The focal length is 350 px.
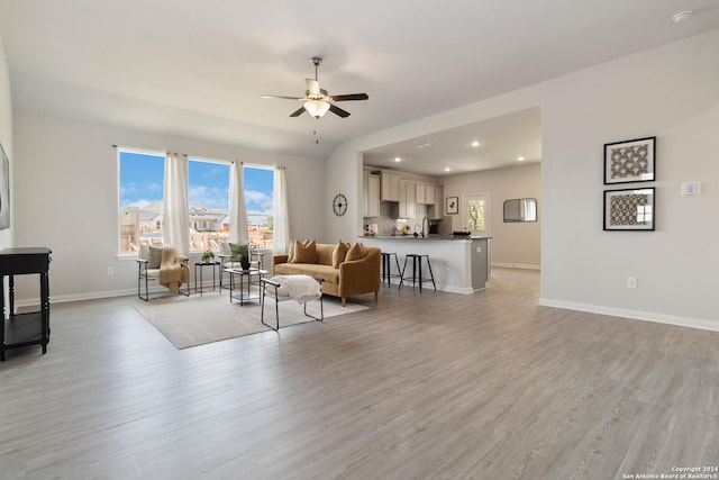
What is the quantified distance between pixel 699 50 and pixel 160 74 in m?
6.26

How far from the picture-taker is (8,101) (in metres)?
4.39

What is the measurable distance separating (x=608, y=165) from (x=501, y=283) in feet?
10.8

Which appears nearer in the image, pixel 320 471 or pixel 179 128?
pixel 320 471

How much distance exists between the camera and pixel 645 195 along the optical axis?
4.10 m

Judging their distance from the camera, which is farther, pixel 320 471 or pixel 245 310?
pixel 245 310

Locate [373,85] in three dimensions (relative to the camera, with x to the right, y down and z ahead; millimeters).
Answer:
(198, -2175, 4934)

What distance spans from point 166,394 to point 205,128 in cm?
544

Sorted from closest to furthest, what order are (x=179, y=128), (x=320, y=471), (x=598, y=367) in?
(x=320, y=471)
(x=598, y=367)
(x=179, y=128)

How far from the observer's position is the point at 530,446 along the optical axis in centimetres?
177

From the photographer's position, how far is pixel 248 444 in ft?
5.90

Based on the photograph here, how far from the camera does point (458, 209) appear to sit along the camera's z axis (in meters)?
11.2

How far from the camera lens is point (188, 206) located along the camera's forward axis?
6.74m

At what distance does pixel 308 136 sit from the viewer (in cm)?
761

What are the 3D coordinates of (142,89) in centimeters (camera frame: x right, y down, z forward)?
(-308, -213, 495)

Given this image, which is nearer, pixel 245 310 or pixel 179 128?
pixel 245 310

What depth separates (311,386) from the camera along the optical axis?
2.48 metres

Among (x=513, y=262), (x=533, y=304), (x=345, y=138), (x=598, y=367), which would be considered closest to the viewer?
(x=598, y=367)

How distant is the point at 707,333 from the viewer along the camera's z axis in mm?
3605

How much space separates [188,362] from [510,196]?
9252 mm

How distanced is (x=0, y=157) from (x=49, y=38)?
134 centimetres

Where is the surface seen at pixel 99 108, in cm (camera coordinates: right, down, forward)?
(-404, -204, 542)

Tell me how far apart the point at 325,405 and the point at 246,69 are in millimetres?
4018
